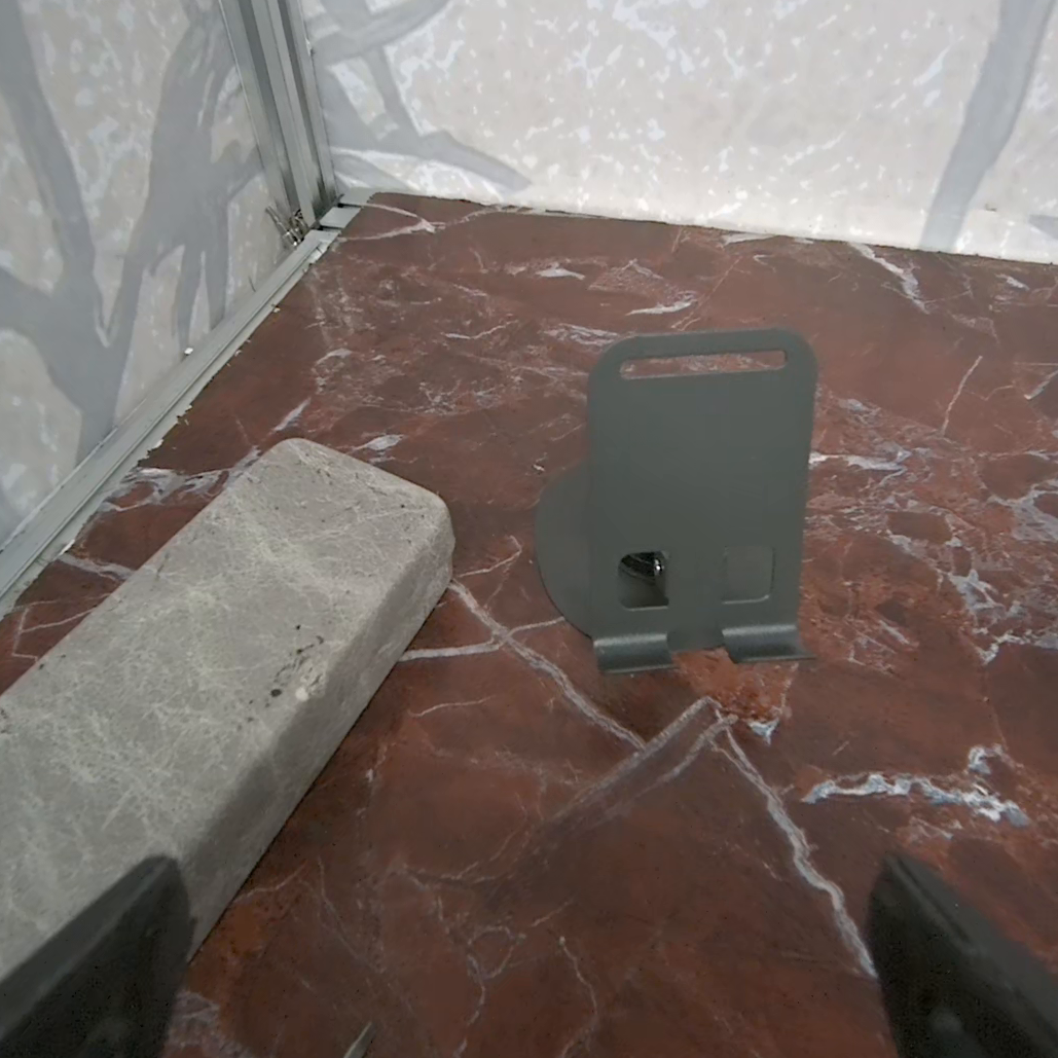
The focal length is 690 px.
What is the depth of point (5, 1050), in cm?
6.4
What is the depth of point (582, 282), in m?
0.350
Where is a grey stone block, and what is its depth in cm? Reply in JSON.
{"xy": [172, 729], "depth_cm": 16.0}
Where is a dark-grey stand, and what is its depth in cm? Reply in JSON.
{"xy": [671, 527], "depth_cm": 18.6}
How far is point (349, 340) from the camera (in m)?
0.321
